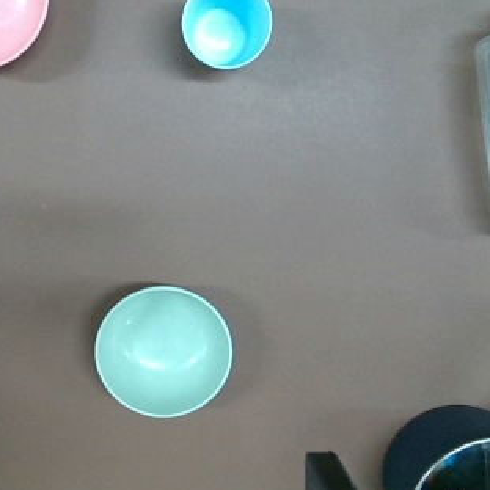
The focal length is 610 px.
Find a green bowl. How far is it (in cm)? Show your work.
Position in the image: (162, 340)
Edge pixels: (104, 381), (224, 321)
Apparent size = √((224 − 104)² + (381 − 321)²) = 134 px
Real size ≈ 13.8 cm
Depth = focal length × real size / apparent size = 610 × 13.8 / 134 = 62.8 cm
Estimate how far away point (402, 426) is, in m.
0.664
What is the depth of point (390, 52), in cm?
59.8
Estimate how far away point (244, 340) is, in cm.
65.0
